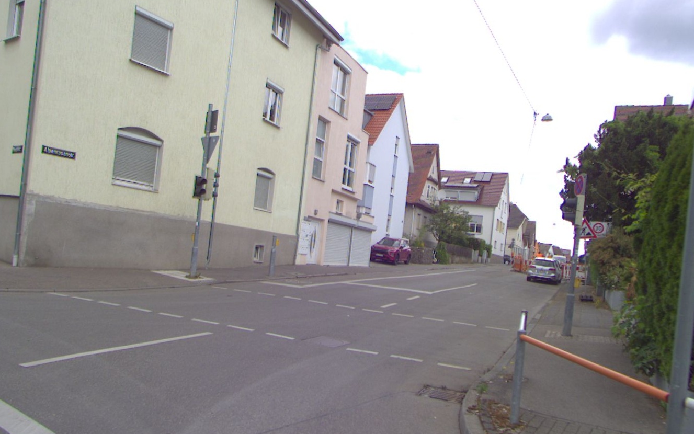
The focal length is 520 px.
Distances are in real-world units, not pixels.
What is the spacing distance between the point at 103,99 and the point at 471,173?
64671 millimetres

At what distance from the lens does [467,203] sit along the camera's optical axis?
67735 millimetres

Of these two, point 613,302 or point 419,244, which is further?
point 419,244

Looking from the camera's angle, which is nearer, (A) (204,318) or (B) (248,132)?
(A) (204,318)

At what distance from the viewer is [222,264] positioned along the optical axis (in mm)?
16977

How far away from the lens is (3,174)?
42.6 ft

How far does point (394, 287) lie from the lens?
57.6ft

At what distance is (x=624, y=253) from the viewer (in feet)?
57.8

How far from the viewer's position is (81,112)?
42.6ft

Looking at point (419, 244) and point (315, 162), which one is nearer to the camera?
point (315, 162)

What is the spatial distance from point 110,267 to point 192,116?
16.0 feet

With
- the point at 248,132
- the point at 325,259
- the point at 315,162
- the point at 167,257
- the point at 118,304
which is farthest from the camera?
the point at 325,259

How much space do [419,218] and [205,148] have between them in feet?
124

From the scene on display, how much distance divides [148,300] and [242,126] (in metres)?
8.60

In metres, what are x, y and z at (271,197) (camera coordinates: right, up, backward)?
(-2.87, 0.69, -19.56)

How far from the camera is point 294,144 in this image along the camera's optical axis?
20.6 meters

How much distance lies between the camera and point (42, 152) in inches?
483

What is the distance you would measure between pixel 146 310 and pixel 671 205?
8080mm

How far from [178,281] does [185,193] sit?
3129mm

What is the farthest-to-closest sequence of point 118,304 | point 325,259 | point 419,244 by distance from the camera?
point 419,244, point 325,259, point 118,304

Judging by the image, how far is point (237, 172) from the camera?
687 inches

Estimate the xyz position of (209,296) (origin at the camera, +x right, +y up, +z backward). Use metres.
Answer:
(-3.13, -1.75, -11.65)

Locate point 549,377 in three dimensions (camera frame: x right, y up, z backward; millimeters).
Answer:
(2702, -2068, -6770)
